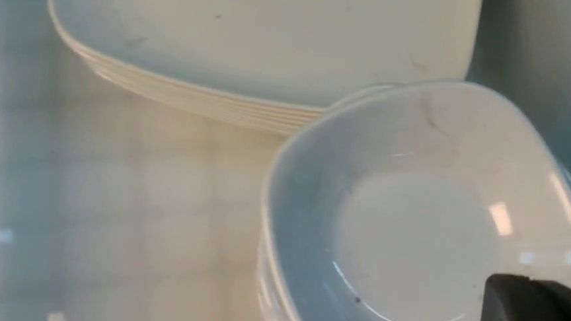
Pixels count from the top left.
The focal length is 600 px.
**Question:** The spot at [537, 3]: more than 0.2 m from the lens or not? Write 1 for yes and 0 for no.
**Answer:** 1

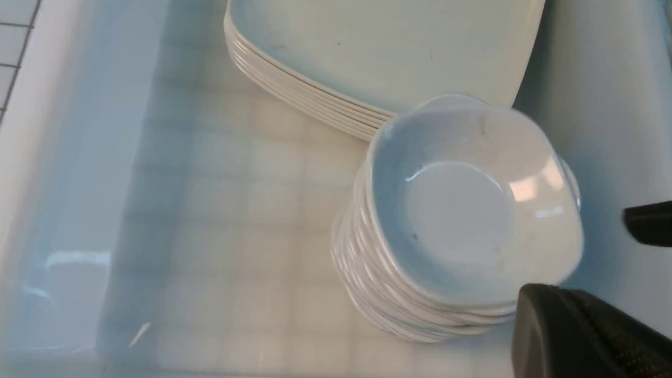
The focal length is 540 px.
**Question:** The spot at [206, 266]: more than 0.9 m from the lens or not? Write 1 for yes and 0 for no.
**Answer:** 0

